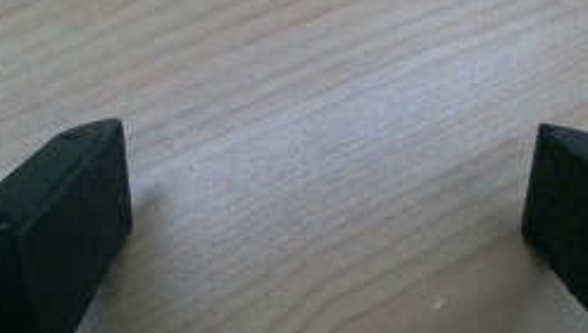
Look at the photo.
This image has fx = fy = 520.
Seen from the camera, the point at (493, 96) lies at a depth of 12.1 centimetres.
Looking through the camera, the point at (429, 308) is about 10.3 centimetres away.
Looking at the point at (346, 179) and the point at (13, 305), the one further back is the point at (346, 179).
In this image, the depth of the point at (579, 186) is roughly 7.8 centimetres.
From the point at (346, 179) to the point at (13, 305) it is 6.8 centimetres.
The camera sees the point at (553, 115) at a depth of 11.9 centimetres.
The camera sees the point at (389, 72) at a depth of 12.2 centimetres.
